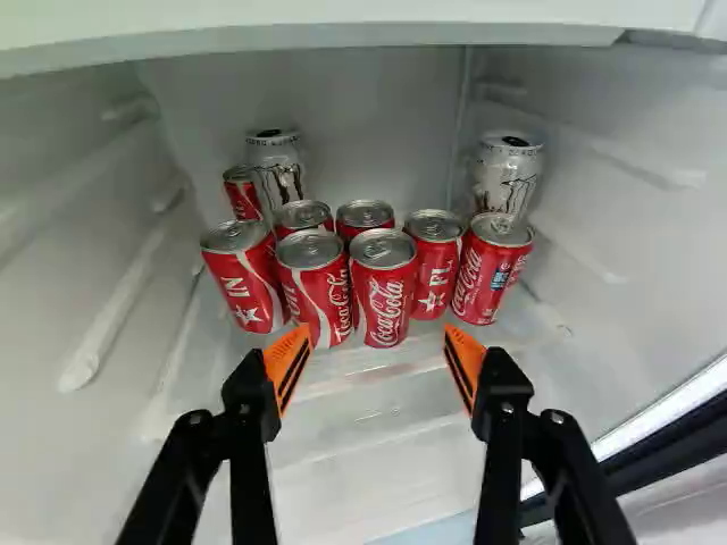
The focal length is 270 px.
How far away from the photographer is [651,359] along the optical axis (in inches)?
8.28

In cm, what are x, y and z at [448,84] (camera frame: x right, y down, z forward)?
(9.4, -25.8, 35.0)

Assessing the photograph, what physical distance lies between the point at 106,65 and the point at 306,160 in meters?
0.177

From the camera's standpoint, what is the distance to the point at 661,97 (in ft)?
0.558

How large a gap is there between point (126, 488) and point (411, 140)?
0.456m

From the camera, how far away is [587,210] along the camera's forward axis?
23.8cm

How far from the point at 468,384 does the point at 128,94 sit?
37.6cm

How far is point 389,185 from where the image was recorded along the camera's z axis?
0.415m

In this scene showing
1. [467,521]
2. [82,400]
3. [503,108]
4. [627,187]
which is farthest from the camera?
[467,521]

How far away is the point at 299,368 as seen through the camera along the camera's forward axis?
17.4cm

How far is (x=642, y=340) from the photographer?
214 millimetres

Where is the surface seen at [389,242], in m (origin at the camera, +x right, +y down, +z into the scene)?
(0.011, -0.033, 0.220)

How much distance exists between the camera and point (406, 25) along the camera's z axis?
0.330ft

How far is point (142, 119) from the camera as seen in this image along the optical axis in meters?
0.261

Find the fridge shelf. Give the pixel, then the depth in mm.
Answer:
(364,438), 374 mm

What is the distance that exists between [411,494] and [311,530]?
0.174 metres

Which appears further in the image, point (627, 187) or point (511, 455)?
point (627, 187)

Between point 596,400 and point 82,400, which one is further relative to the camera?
point 596,400
